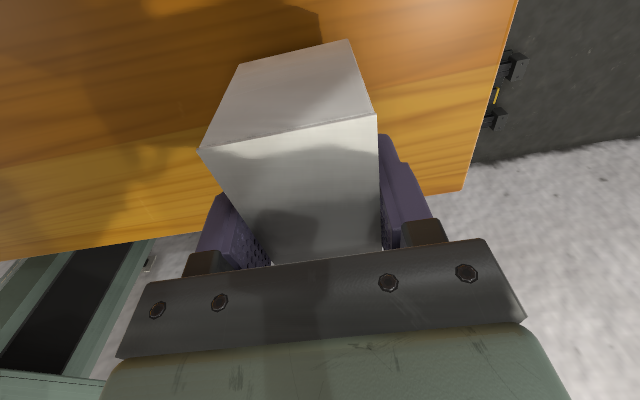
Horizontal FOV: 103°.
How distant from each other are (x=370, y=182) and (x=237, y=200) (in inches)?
1.86

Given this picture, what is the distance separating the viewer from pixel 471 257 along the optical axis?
0.199ft

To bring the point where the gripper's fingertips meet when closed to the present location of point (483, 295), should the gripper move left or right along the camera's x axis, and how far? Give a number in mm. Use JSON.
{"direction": "right", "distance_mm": 37}

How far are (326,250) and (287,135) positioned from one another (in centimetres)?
6.3

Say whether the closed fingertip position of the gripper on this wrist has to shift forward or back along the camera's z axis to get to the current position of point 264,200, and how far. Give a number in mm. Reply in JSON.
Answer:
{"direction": "back", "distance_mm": 39}

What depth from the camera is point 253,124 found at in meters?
0.078

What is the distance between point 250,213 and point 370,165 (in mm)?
48

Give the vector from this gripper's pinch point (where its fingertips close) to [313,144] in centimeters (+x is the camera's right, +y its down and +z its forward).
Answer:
(0.0, -0.4, -5.6)

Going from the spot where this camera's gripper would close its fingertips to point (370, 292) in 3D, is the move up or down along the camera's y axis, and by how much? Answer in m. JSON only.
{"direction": "down", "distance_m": 0.034}

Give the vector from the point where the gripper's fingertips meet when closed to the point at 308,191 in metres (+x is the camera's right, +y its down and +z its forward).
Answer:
(-0.002, 0.009, -0.042)

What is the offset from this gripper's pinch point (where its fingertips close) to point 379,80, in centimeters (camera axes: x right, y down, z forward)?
(3.9, -6.2, 2.7)

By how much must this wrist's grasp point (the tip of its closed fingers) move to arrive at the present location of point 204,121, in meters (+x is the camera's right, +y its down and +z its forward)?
(-0.077, -0.042, 0.044)

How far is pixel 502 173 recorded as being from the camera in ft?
3.749

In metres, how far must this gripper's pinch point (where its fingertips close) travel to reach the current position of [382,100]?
0.078

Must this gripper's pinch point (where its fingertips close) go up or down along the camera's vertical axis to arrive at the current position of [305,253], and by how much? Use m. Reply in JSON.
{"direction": "down", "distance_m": 0.037}

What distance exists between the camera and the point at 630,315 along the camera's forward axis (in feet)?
2.360

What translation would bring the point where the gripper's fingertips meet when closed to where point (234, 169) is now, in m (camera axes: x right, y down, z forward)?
(-0.025, 0.002, -0.050)

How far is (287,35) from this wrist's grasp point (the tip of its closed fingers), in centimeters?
8.0

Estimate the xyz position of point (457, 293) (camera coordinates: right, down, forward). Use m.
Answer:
(0.030, 0.021, 0.056)

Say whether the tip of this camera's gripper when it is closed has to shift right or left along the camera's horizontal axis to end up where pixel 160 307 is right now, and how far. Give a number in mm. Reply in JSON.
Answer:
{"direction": "left", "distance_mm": 41}
